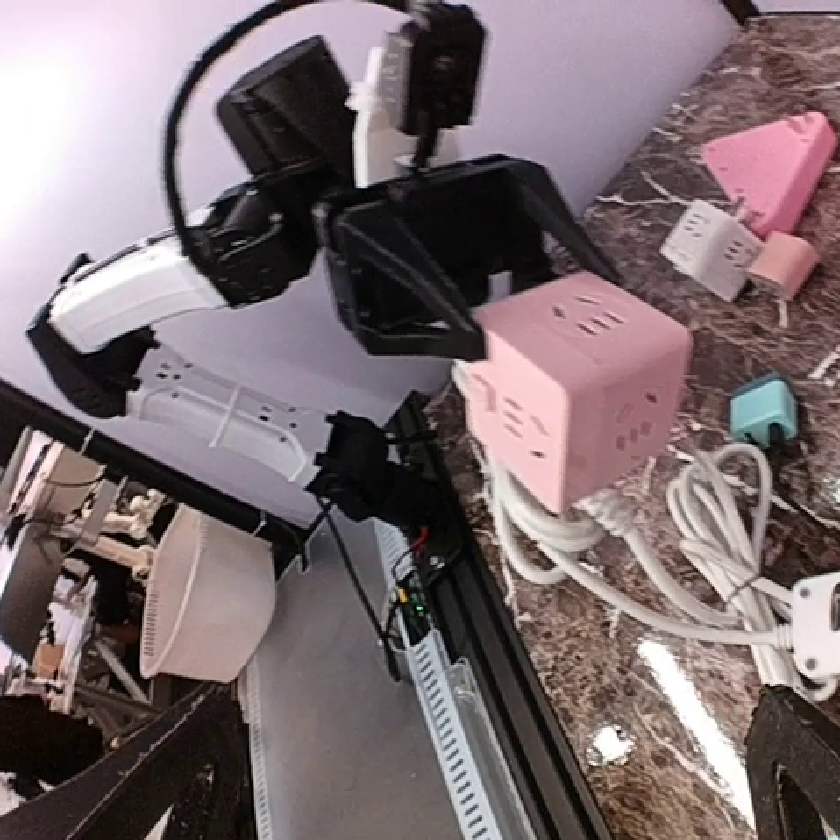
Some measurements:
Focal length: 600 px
[request] For the fingertips to meet the white plug at (709,246), what sideways, vertical and forward/back shift is required in m? No need to be exact.
[reply] right by 0.16 meters / up by 0.02 meters / forward by 0.38 meters
[request] Along the approach vector, what's the offset from the TCP to the small teal plug at (763,404) in m? No need to be exact.
[reply] 0.28 meters
[request] What is the Euclidean distance from the gripper fingertips to the pink adapter at (572,398) in m? No need to be exact.
[reply] 0.11 meters
[request] Should you shift left or right to be lined up with the small teal plug at (763,404)?
[reply] right
